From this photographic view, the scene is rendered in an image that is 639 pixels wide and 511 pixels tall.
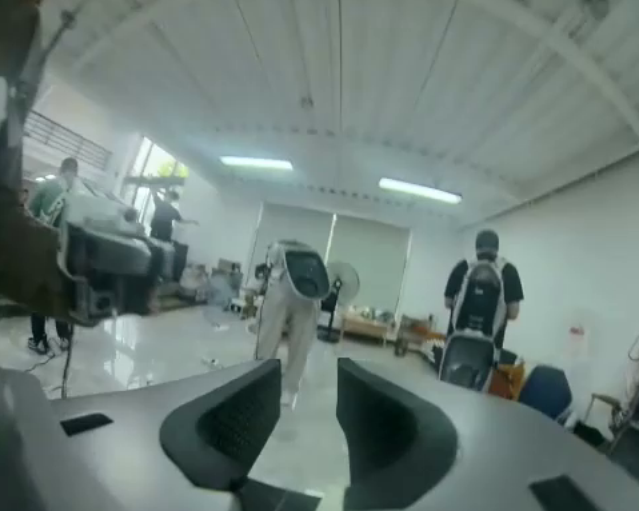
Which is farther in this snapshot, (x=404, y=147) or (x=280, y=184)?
(x=280, y=184)

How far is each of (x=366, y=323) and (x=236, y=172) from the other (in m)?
4.25

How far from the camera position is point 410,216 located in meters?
4.28

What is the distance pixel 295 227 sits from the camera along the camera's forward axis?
445.2 cm

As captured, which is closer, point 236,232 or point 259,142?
point 259,142

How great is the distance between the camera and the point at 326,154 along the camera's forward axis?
2.85 m

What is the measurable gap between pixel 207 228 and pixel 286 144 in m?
2.95

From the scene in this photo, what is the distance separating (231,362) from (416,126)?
3.30 metres

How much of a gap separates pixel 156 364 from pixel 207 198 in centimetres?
410.7

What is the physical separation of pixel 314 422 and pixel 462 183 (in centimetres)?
357.5

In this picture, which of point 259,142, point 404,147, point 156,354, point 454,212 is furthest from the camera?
point 454,212

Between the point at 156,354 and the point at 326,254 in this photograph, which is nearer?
the point at 156,354

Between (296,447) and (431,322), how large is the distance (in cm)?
357.9

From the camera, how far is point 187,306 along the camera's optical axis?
10.448 feet

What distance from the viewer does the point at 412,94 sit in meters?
1.50

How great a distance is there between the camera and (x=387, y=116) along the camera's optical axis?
187.3 centimetres

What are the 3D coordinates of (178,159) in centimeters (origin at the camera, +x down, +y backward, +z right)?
(-207.2, -350.5, -297.3)

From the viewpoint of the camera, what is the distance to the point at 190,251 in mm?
4408

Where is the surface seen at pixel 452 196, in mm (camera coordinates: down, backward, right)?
(-792, -2417, 1796)

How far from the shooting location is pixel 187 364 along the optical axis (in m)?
1.63

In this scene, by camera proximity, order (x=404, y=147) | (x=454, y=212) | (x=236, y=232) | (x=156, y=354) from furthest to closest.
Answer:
(x=236, y=232)
(x=454, y=212)
(x=404, y=147)
(x=156, y=354)

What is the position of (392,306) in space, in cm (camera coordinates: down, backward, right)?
(112.5, -432.0, 164.6)

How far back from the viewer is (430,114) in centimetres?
166.5
